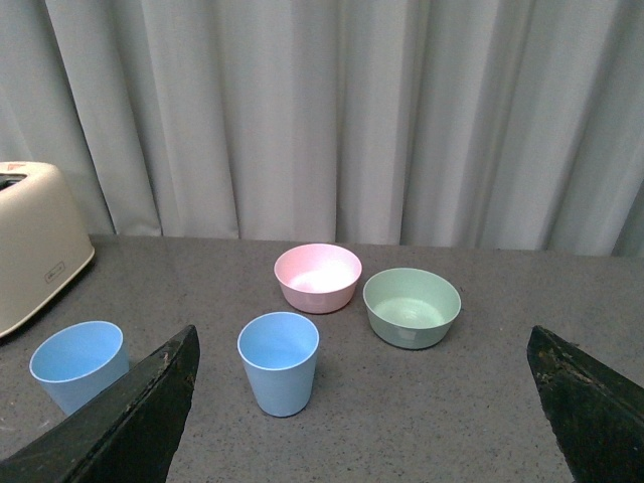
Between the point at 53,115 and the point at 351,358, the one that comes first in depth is the point at 351,358.
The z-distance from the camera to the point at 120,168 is 25.2 inches.
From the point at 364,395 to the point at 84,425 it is 15.3 inches.
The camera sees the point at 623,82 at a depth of 22.4 inches.
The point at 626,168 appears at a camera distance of 23.7 inches.
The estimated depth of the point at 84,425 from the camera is 2.6 inches.
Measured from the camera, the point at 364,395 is 16.7 inches away.
